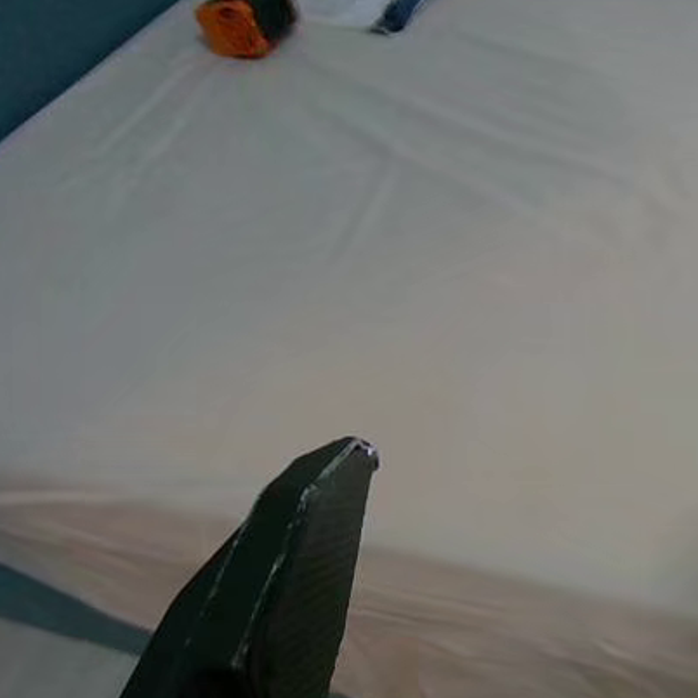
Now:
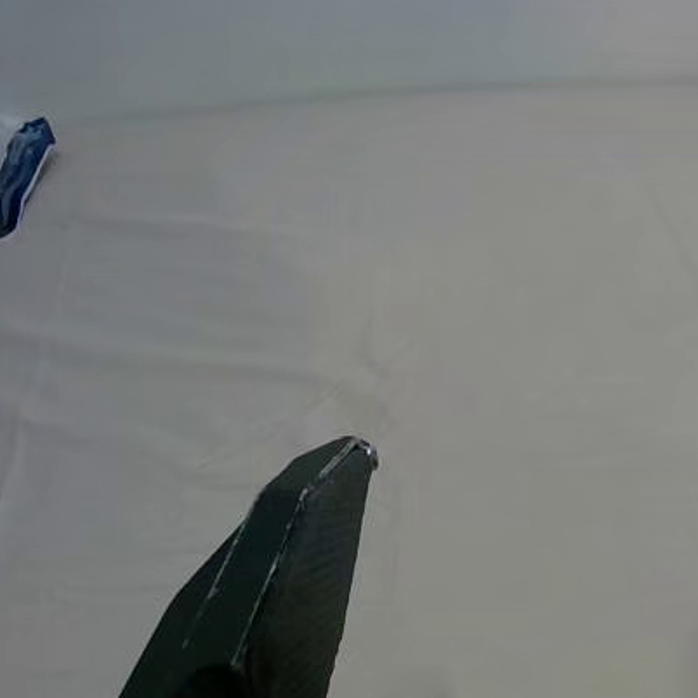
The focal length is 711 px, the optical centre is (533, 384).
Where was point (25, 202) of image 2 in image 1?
[415, 12]
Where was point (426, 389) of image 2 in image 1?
out of view
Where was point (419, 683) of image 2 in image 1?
[666, 391]
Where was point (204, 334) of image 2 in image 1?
[539, 131]
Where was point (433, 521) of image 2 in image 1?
out of view
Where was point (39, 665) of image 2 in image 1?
[398, 299]
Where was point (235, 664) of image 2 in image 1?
on the gripper
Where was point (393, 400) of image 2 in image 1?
[683, 213]
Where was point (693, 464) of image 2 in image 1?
out of view
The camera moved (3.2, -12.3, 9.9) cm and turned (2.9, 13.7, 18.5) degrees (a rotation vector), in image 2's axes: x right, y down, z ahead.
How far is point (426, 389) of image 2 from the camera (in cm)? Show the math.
Same point in image 1: out of view, so can't triangulate
Estimated depth ≈ 46.8 cm
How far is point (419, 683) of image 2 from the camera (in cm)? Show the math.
Same point in image 1: (666, 391)
Lens distortion: small
With the camera's turn undone = (666, 391) rotated by (-2.9, -13.7, -18.5) degrees = (499, 411)
Disparity in y = 411 - 683 = -272 px
Pixels from centre = 411 - 384 = 27 px
Depth = (focal length · move down - pixels from centre · move ahead) / disparity = (711 · (-12.3) - 27 · 9.9) / (-272) = (-8745.3 - 267.3) / (-272) = -9012.6 / (-272) = 33.1 cm
